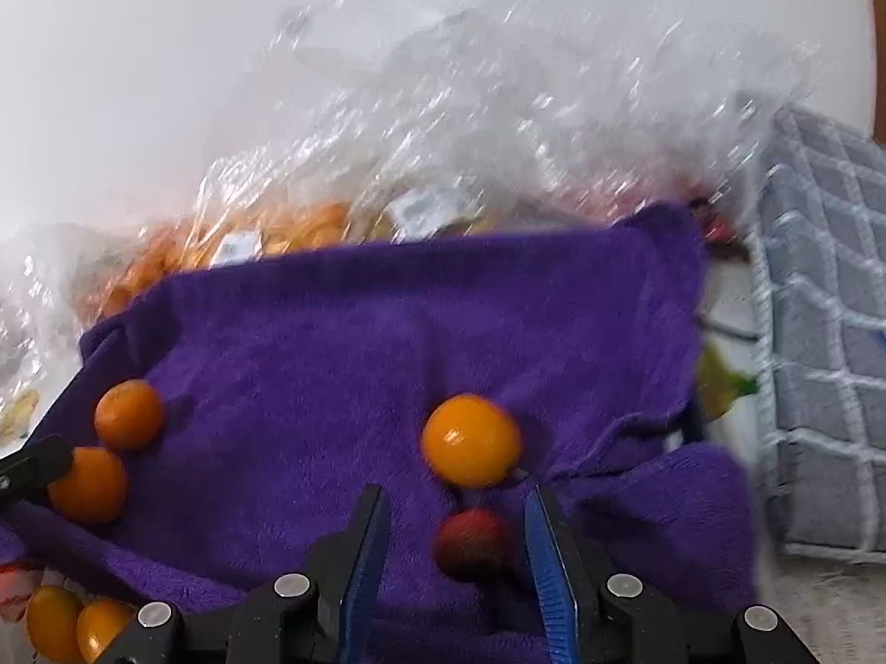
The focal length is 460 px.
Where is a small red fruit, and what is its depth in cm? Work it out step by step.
Location: (473, 543)
Opposite edges: (436, 563), (507, 530)
Size in pixels = sqrt((507 - 436)**2 + (563 - 530)**2) = 78 px
Actual size ~ 2.2 cm
Distance = focal length * actual size / size in pixels = 460 * 2.2 / 78 = 13.0 cm
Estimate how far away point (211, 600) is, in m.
0.109
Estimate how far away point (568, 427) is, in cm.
17.4
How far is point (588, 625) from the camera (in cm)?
6.7
